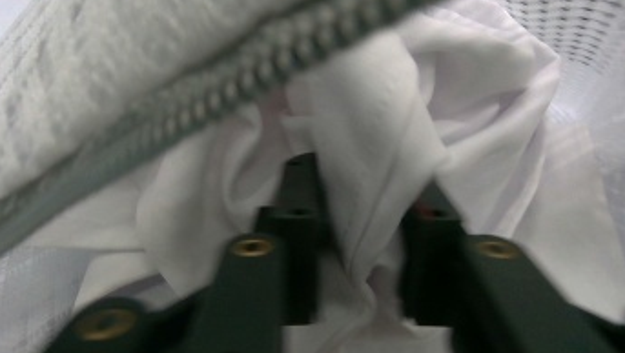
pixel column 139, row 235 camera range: 118 millimetres
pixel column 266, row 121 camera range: 114 millimetres
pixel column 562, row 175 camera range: 204 millimetres
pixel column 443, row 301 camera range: 79 millimetres
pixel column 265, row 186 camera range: 119 millimetres
